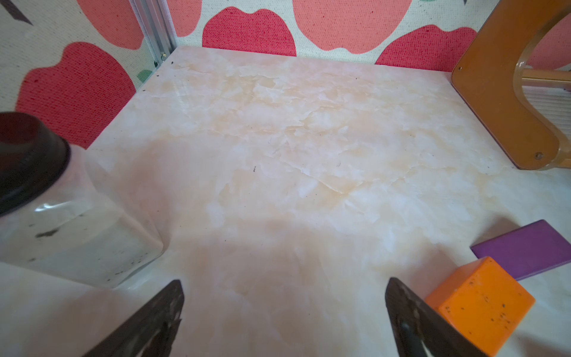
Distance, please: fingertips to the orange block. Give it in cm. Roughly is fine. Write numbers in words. Thirteen centimetres.
